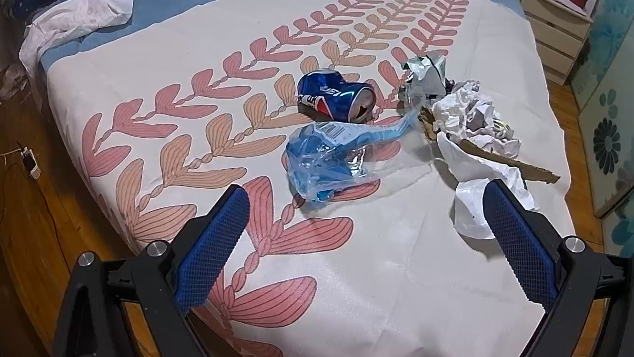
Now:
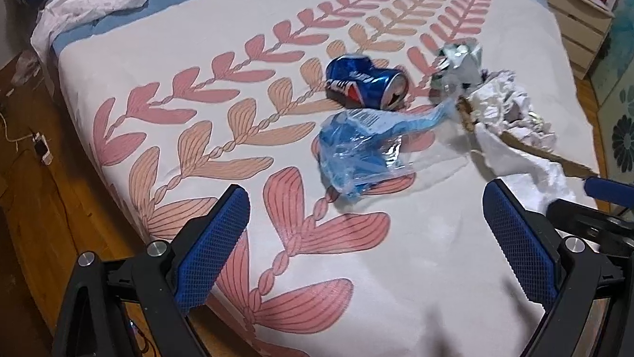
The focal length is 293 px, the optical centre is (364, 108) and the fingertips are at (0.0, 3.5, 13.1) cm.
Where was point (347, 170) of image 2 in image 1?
[310, 178]
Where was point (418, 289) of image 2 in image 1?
[381, 287]
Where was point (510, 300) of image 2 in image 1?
[478, 299]
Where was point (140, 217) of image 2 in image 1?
[126, 224]
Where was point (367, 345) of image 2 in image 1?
[334, 340]
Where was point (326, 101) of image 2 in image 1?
[297, 115]
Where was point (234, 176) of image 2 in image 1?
[212, 185]
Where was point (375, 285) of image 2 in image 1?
[338, 282]
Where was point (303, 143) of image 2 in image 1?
[274, 154]
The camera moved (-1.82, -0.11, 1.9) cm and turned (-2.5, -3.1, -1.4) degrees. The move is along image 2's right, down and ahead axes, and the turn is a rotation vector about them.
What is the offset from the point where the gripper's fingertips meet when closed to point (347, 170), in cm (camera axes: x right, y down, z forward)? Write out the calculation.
Match in image 1: (310, 178)
Lens distortion: too large to triangulate
Depth by eye ~ 22.7 cm
Right of the camera = (x - centre x) * depth / focal length = (347 - 364) * 22.7 / 293 = -1.3 cm
Down from the camera = (y - centre y) * depth / focal length = (170 - 108) * 22.7 / 293 = 4.8 cm
Offset = (right, down, depth) - fingertips = (-1.3, 4.8, 22.7) - (0.0, 3.5, 13.1) = (-1.3, 1.3, 9.6) cm
Is that point where the fingertips would close? no
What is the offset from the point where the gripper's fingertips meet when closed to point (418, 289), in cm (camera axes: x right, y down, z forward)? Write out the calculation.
Match in image 1: (381, 287)
Lens distortion: too large to triangulate
Depth by eye ~ 17.1 cm
Right of the camera ~ 3.7 cm
Down from the camera ~ 12.4 cm
Offset = (right, down, depth) - fingertips = (3.7, 12.4, 17.1) - (0.0, 3.5, 13.1) = (3.7, 8.9, 4.0) cm
Is that point where the fingertips would close? no
